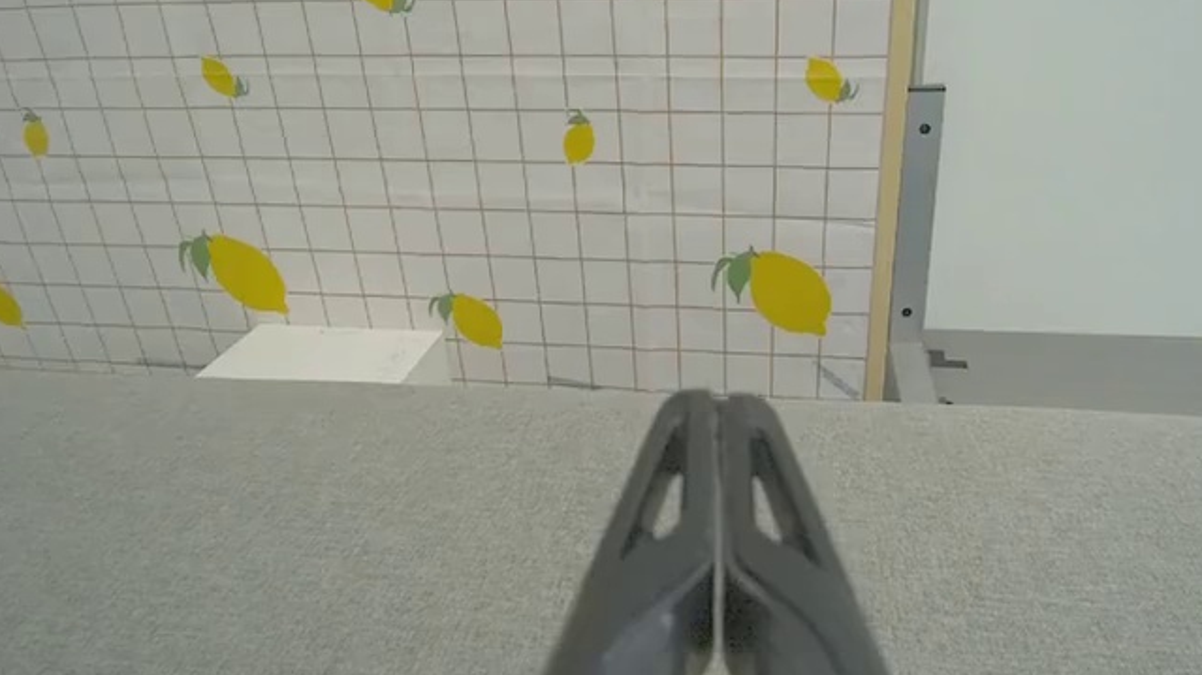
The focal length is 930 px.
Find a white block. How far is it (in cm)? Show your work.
Pixel: (284, 352)
Endpoints: (227, 350), (449, 358)
Apparent size = √((449 - 227)² + (358 - 350)²) = 222 px
Physical size ≈ 24.4 cm
Distance from the camera = focal length × physical size / apparent size = 930 × 24.4 / 222 = 102.2 cm
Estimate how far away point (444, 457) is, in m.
0.403
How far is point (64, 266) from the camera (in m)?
1.067
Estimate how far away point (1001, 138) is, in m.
1.014
